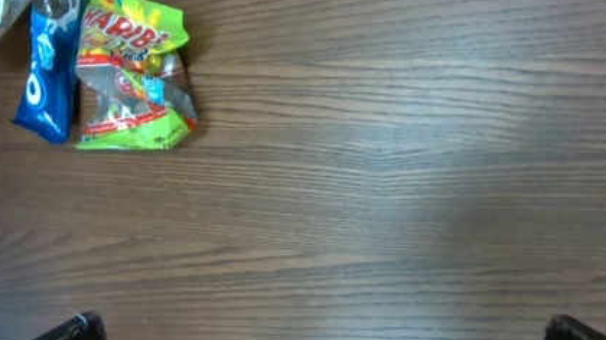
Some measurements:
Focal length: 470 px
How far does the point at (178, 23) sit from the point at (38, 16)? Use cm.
15.4 centimetres
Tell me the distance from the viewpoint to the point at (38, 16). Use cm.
43.0 centimetres
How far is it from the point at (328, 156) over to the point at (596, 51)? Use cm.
22.0 centimetres
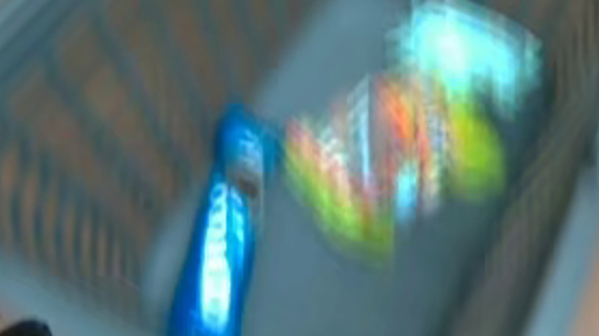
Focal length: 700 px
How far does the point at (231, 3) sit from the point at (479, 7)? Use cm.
22.9 centimetres
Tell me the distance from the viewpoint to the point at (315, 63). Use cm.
62.5 centimetres
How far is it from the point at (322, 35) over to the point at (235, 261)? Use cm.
22.9 centimetres
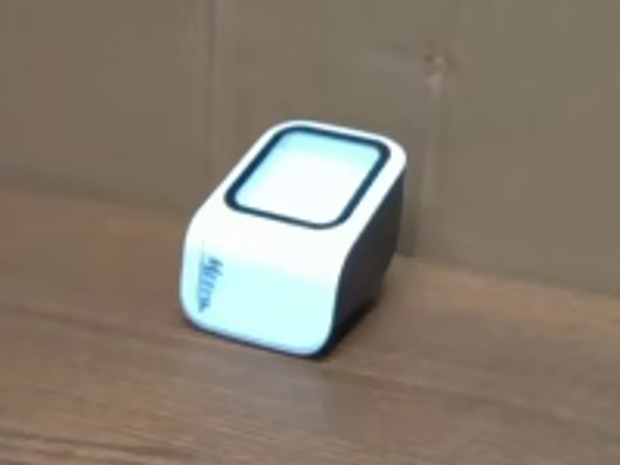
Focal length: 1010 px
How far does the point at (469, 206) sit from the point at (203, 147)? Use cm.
18.7 centimetres
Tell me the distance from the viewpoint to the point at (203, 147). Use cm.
69.6 centimetres
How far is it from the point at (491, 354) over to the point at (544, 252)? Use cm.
11.7 centimetres
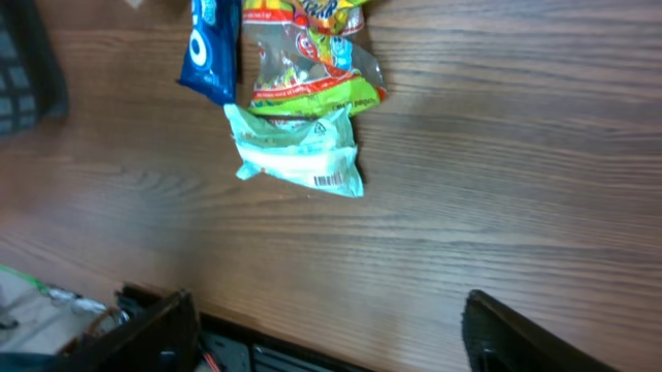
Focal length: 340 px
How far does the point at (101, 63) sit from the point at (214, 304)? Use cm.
33.2 centimetres
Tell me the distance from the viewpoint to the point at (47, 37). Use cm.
40.6 centimetres
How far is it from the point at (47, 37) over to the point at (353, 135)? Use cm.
40.4 centimetres
